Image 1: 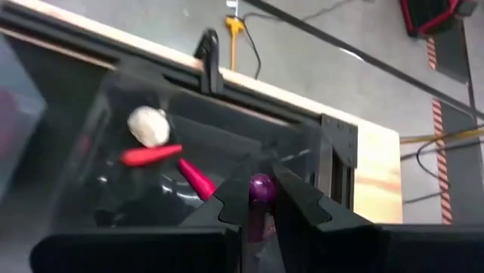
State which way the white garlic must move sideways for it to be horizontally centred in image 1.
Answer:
right
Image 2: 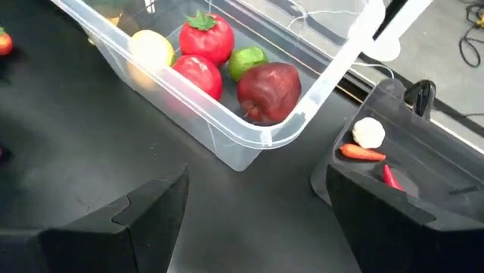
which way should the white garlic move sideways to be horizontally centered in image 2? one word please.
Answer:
left
